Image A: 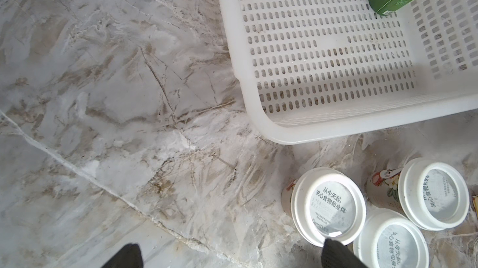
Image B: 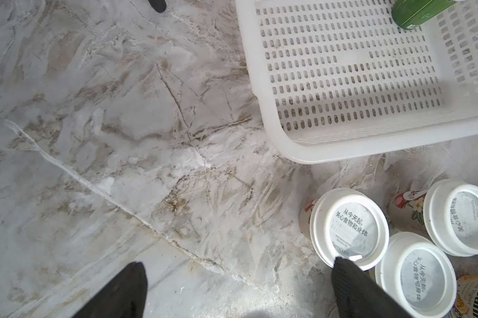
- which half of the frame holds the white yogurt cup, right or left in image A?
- Right.
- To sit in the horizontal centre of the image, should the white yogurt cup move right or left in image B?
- Left.
